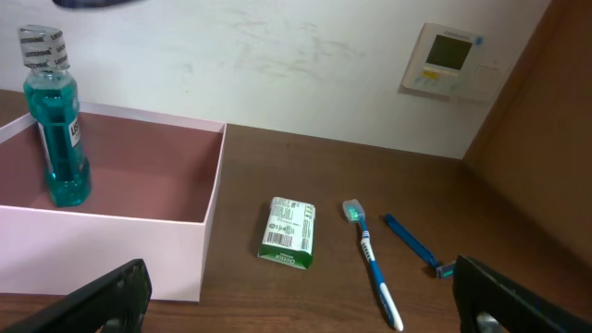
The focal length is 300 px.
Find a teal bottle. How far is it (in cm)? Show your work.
Location: (50, 83)
Edge pixels: (40, 27), (69, 205)
Size in pixels = √((69 - 40)² + (205 - 27)²) = 180 px
Real size ≈ 17.8 cm
Depth = focal length · real size / size in pixels = 300 · 17.8 / 180 = 29.7 cm
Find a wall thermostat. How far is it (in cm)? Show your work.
Location: (450, 70)
Edge pixels: (448, 96), (464, 32)
Size in pixels = √((464 - 448)² + (96 - 32)²) = 66 px
Real size ≈ 12.4 cm
Depth = focal length · real size / size in pixels = 300 · 12.4 / 66 = 56.4 cm
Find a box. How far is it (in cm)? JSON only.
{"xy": [114, 227], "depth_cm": 20.8}
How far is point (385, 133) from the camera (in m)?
0.669
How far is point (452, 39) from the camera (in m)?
0.571
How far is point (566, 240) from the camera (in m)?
0.496
